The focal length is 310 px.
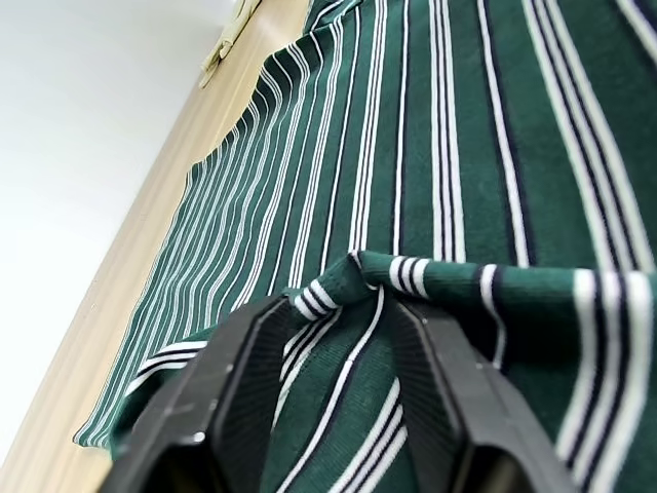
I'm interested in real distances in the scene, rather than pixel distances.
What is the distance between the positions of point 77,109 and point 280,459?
2.718ft

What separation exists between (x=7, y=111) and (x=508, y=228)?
836 millimetres

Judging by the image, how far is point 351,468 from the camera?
0.270 ft

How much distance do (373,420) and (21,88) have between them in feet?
2.799

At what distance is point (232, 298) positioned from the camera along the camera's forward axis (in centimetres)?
18.7

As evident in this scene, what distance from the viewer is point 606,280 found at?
6.6cm

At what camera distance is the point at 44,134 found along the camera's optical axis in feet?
1.925

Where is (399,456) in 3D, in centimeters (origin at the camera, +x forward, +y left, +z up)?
(9.0, -1.9, -5.4)

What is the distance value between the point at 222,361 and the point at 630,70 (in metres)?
0.129

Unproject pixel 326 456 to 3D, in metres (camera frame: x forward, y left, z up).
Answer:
(0.088, 0.002, -0.053)

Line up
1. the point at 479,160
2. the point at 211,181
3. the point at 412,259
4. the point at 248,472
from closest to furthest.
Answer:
the point at 248,472, the point at 412,259, the point at 479,160, the point at 211,181

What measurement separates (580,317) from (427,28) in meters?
0.159

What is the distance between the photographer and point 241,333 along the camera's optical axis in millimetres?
68

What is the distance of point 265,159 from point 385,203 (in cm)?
15.7

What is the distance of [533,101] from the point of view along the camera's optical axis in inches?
4.02

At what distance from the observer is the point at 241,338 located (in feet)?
0.219

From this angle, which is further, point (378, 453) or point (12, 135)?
point (12, 135)

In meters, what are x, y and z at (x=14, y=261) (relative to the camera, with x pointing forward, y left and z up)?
(0.539, 0.558, 0.014)

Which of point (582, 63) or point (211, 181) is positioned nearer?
point (582, 63)

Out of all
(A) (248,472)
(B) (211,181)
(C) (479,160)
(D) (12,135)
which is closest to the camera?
(A) (248,472)

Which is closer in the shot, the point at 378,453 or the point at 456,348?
the point at 456,348

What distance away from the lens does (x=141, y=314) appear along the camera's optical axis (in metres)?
0.304

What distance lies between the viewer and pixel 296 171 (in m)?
0.202
